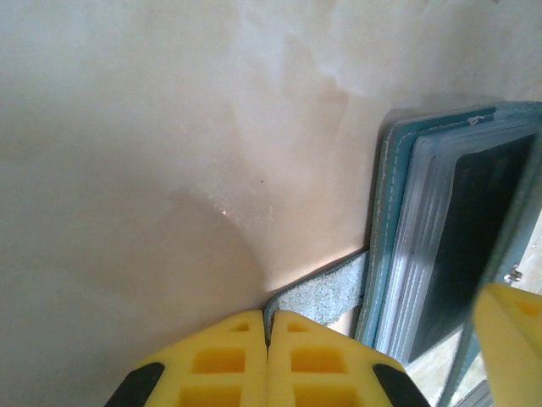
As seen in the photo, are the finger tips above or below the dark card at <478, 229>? Below.
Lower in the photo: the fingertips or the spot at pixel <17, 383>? The spot at pixel <17, 383>.
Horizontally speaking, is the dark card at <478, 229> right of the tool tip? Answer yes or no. Yes.
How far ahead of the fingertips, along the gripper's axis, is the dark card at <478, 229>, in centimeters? 4.3 cm.
